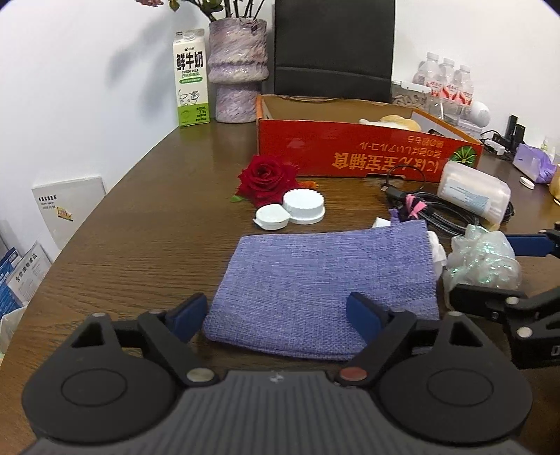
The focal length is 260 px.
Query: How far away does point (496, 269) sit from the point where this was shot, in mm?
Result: Around 123 mm.
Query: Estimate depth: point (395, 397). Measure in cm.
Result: I'd say 4.7 cm.
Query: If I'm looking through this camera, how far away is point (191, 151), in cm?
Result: Looks like 39.5 cm.
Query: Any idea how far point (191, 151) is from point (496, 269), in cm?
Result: My estimate is 42.1 cm.
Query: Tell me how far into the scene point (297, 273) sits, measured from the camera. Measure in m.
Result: I'd say 0.171 m.
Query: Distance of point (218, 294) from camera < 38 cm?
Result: Yes
